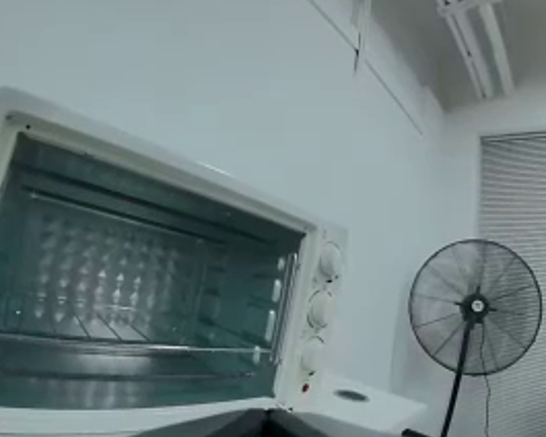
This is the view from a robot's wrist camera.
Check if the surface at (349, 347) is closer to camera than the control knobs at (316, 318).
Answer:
no
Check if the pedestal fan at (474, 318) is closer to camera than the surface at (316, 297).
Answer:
no
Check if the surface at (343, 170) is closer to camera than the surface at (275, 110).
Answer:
no
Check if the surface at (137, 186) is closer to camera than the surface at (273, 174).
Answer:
yes
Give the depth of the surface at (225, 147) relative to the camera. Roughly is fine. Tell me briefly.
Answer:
Roughly 910 millimetres.
